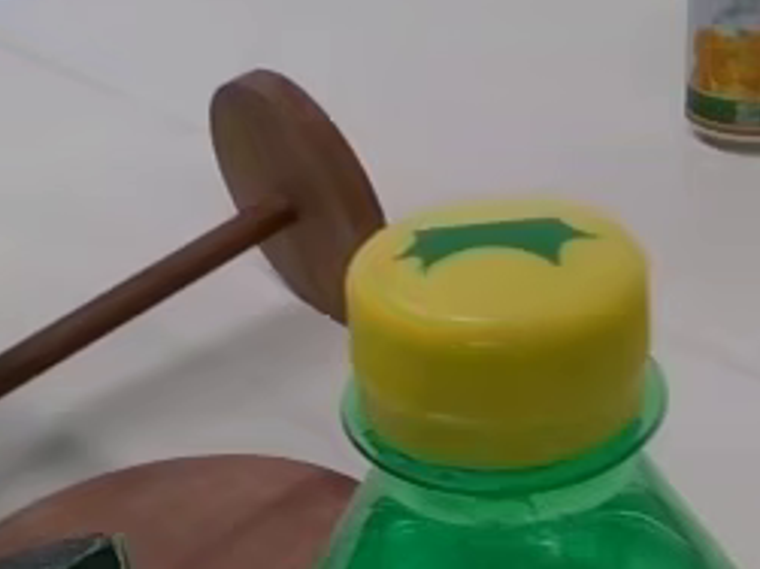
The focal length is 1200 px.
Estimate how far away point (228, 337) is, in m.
0.419
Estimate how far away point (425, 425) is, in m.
0.113
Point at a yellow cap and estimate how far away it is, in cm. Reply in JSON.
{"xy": [498, 316], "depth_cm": 10.7}
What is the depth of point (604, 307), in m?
0.110
